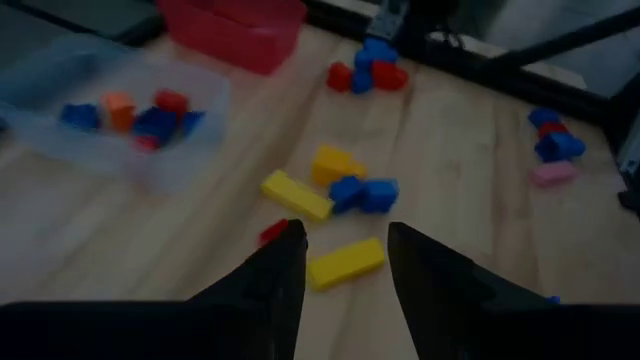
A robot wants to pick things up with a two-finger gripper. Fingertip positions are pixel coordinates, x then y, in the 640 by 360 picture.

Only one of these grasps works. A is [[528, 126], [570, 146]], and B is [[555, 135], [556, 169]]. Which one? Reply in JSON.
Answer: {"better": "A", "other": "too_narrow"}

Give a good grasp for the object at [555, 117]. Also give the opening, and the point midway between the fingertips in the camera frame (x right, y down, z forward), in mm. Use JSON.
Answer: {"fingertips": [[529, 139], [583, 162]], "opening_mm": 81, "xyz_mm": [344, -48, 472]}

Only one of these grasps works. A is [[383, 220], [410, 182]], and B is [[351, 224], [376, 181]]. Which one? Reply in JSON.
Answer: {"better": "B", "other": "slips"}

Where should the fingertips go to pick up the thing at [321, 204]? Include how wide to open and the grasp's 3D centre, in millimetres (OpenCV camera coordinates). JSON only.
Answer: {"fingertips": [[300, 177], [368, 174]], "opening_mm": 80, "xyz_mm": [14, -8, 364]}

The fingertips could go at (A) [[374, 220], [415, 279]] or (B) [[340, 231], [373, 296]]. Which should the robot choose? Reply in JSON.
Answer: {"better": "B", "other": "misses"}

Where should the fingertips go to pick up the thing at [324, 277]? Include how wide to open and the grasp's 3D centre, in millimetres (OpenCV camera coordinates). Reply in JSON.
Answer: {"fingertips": [[334, 244], [356, 289]], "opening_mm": 48, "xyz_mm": [21, 78, 302]}

